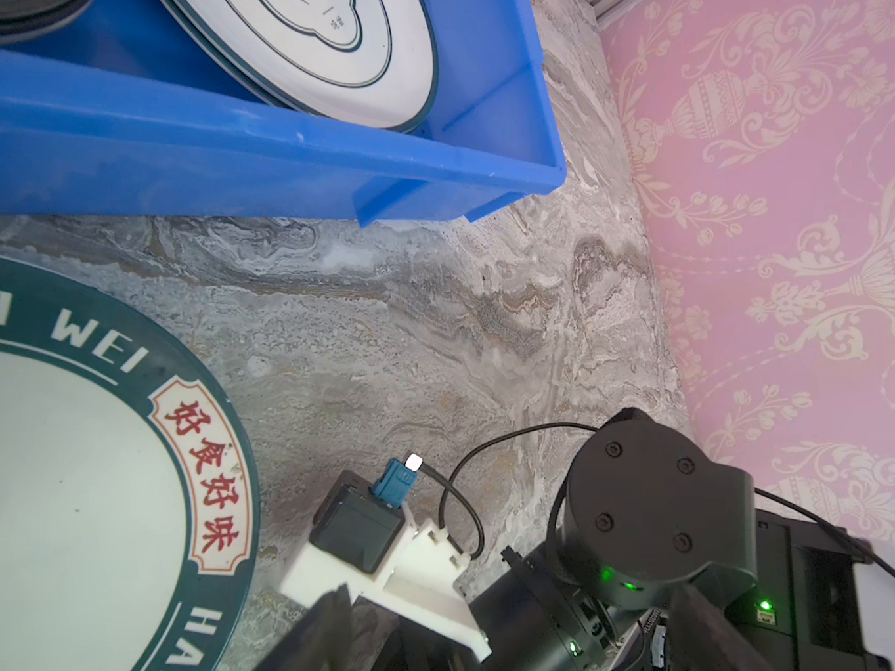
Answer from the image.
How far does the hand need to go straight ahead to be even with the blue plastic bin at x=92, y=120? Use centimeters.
6.0 cm
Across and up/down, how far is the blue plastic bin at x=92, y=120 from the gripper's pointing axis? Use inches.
4.0 in left, 3.5 in up
